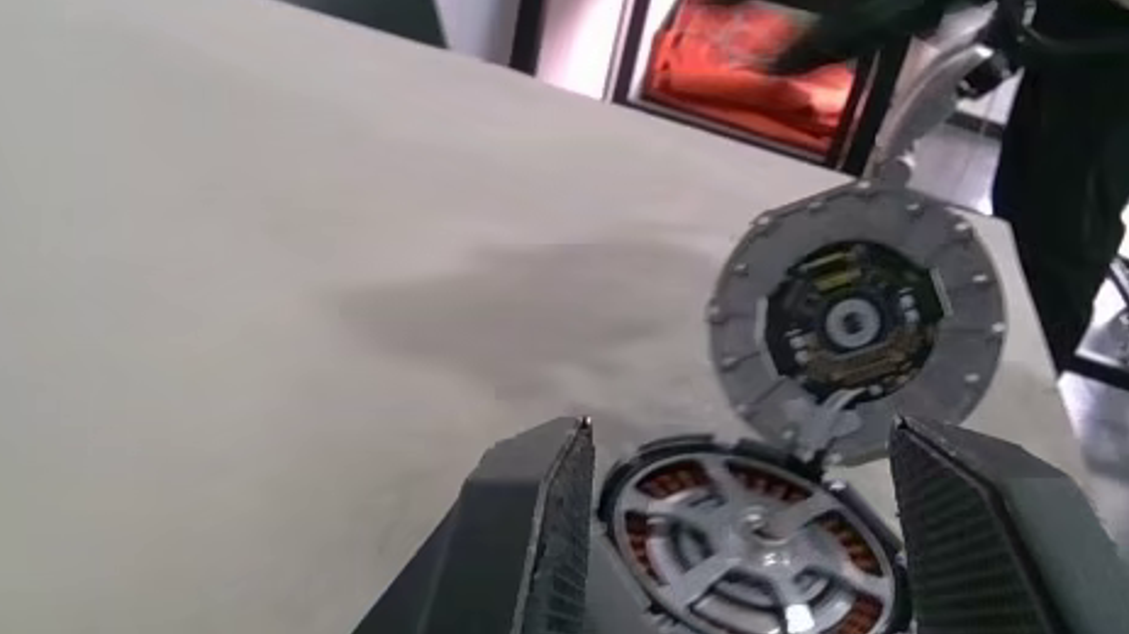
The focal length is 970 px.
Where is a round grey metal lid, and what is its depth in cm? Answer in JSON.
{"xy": [854, 313], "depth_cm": 27.1}
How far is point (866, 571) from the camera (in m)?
0.255
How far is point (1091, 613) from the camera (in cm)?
6.5
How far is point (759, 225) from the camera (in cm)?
27.2
